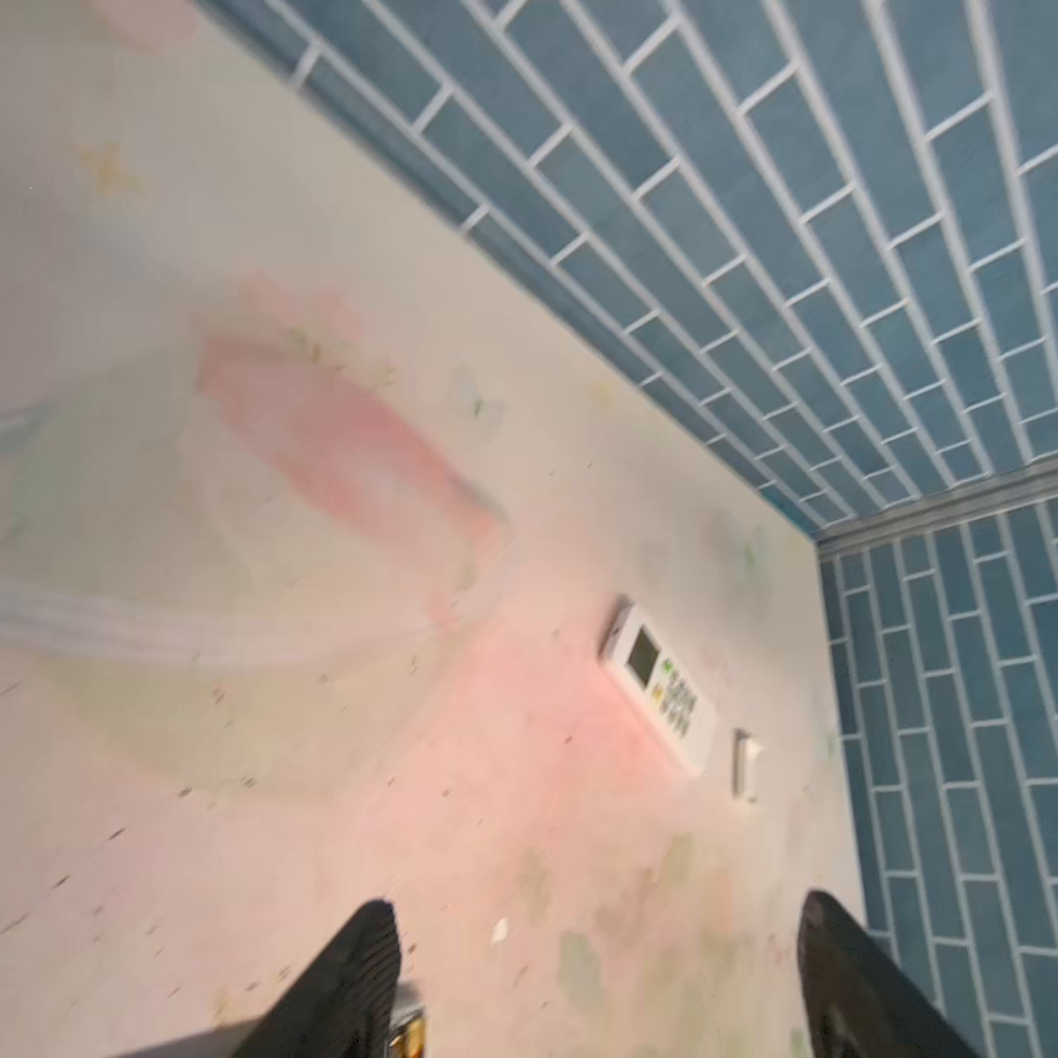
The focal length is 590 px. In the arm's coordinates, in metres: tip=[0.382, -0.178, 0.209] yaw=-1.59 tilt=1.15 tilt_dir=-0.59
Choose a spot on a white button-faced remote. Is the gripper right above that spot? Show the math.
White button-faced remote: pixel (662, 681)
Where the gripper would land: (158, 890)
Error right in the picture: about 0.287 m
Error up in the picture: about 0.119 m
Picture right, in the arm's axes = (cos(yaw), sin(yaw)) = (cos(-1.59), sin(-1.59)) = (-0.019, -1.000)
Picture up, in the arm's axes = (-sin(yaw), cos(yaw)) = (1.000, -0.019)
Move = error right * picture right + error up * picture up = 0.287 * (-0.019, -1.000) + 0.119 * (1.000, -0.019) = (0.114, -0.289) m
Target = tip + move = (0.382, -0.178) + (0.114, -0.289) = (0.496, -0.467) m
Distance to move = sqrt(0.114^2 + (-0.289)^2) = 0.311 m
Lined up (within 0.02 m)? 0.311 >= 0.02, so no
